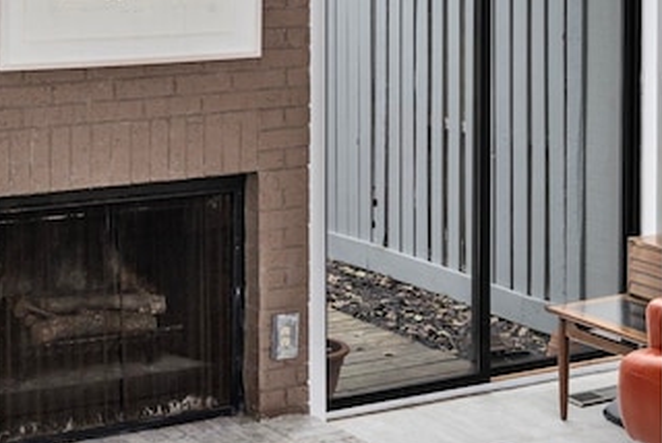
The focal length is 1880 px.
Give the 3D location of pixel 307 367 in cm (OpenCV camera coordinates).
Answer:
(-8, 50, 647)

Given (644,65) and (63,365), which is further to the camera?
(644,65)

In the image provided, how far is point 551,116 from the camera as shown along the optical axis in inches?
287

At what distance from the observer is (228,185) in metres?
6.27

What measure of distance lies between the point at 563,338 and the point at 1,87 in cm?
226

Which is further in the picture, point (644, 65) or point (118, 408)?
point (644, 65)

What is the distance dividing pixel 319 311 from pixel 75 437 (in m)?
0.97

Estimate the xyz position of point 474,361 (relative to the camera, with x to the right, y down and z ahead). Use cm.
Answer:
(55, 53, 716)

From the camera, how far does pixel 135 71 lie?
5931 mm

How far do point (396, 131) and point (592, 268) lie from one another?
1.06 meters

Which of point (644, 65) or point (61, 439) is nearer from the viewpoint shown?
point (61, 439)

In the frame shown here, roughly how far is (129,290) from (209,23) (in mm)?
925

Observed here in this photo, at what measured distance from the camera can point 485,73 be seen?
7036mm

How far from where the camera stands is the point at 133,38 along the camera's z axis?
231 inches

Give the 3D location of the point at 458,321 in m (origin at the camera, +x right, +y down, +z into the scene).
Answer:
(0.48, 0.38, 7.15)

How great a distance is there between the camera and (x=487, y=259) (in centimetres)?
715

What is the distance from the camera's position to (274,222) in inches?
248

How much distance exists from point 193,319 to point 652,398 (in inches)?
61.5

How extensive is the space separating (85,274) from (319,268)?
0.86 meters

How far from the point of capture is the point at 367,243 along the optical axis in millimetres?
6903

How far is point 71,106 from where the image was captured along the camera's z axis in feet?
19.1
